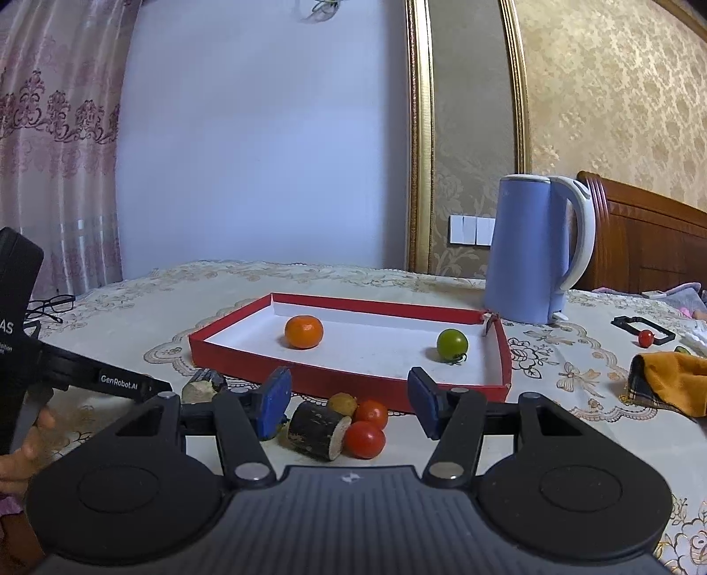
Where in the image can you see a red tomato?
(645, 337)

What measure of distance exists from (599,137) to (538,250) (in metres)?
0.970

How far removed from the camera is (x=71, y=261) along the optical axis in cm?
97.0

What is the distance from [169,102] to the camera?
3.382 feet

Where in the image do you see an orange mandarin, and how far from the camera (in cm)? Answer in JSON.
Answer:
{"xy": [304, 332], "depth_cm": 36.8}

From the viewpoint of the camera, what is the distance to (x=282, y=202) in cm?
110.9

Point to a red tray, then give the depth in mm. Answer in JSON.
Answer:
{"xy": [354, 384], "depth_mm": 264}

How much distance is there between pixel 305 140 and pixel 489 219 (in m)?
0.670

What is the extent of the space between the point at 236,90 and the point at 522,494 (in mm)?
1336

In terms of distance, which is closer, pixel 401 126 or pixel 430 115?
pixel 430 115

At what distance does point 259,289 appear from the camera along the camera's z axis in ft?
2.089

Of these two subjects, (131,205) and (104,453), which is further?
(131,205)

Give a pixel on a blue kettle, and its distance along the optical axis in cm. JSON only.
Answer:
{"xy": [528, 250], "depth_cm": 44.6}

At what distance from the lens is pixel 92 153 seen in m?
0.976

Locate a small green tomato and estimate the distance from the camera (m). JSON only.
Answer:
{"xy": [452, 345], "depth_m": 0.338}

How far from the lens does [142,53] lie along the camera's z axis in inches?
38.01

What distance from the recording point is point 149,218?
115.7 centimetres

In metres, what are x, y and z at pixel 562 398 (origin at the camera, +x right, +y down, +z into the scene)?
(0.205, 0.100, 0.260)

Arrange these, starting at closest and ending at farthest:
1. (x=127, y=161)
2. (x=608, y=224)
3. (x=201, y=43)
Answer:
(x=608, y=224)
(x=201, y=43)
(x=127, y=161)

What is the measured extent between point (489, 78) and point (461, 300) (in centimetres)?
82.4

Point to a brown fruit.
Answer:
(343, 404)

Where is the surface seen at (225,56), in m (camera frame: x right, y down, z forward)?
(-0.485, -0.929, 0.976)

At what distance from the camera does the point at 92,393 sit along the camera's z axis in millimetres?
247
